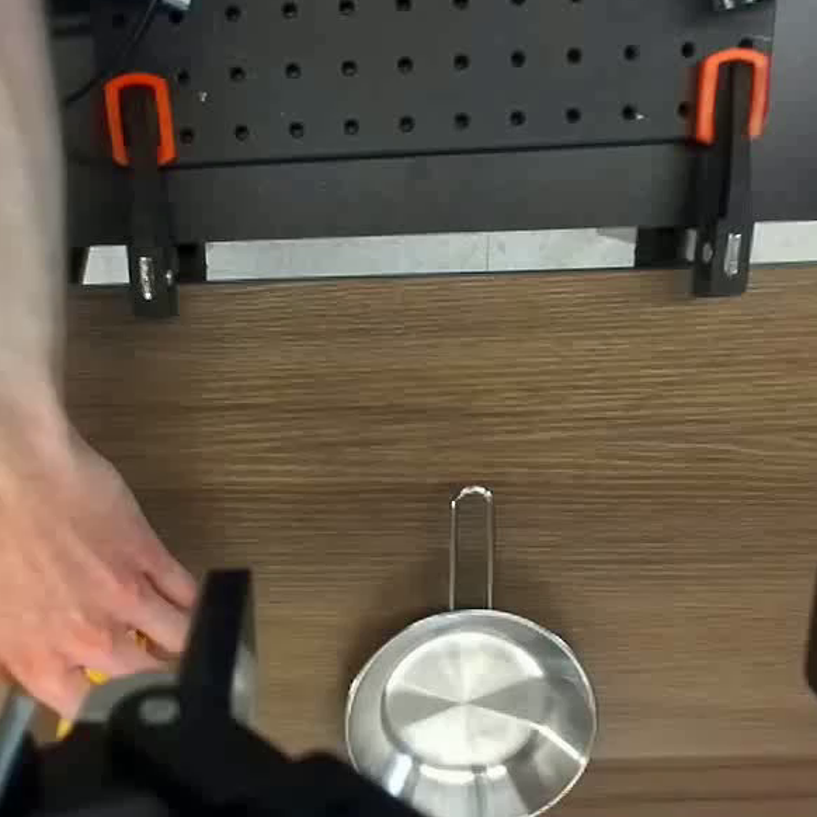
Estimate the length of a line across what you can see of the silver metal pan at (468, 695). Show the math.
True size ~ 11.4 cm
Opposite edges: (408, 626), (596, 728)
Size in the image = sqrt((596 - 408)**2 + (728 - 626)**2) = 214 px
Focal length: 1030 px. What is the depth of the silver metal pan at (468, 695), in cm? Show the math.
Distance from the camera = focal length * true size / size in the image = 1030 * 11.4 / 214 = 54.9 cm
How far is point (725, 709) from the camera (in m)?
0.582
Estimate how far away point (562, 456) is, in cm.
53.5
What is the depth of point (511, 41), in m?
0.467
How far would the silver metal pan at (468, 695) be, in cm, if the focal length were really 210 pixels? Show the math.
Distance from the camera = focal length * true size / size in the image = 210 * 11.4 / 214 = 11.2 cm
